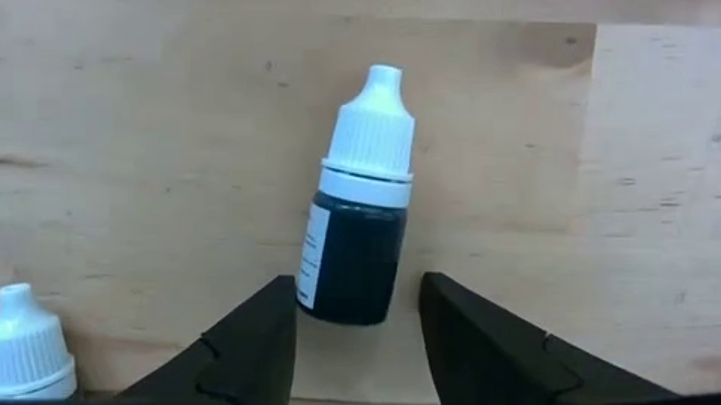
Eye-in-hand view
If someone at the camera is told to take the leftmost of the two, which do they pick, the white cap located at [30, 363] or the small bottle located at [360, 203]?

the white cap

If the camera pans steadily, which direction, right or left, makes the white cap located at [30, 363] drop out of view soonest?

right

